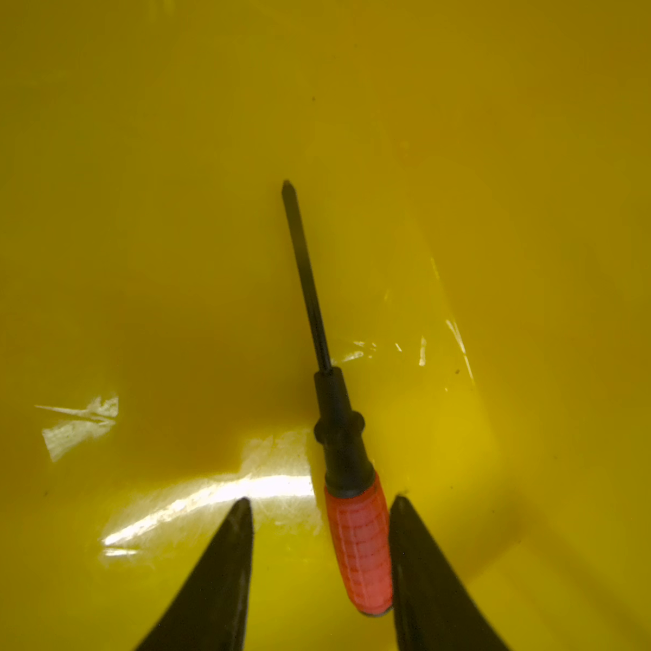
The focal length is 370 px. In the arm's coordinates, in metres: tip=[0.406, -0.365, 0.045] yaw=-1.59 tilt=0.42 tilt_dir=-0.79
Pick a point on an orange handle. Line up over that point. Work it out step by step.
Orange handle: pixel (359, 547)
Spot straight below the gripper: (298, 472)
Offset right in the picture: about 0.012 m
Offset up in the picture: about -0.013 m
Picture right, in the arm's axes = (cos(yaw), sin(yaw)) = (cos(-1.59), sin(-1.59)) = (-0.019, -1.000)
Picture up, in the arm's axes = (-sin(yaw), cos(yaw)) = (1.000, -0.019)
Move = offset right * picture right + offset up * picture up = 0.012 * (-0.019, -1.000) + (-0.013) * (1.000, -0.019) = (-0.013, -0.012) m
Goal = tip + move = (0.406, -0.365) + (-0.013, -0.012) = (0.393, -0.377) m
Length of the move = sqrt((-0.013)^2 + (-0.012)^2) = 0.018 m
Lined up before moving (within 0.02 m)? 0.018 < 0.02, so yes
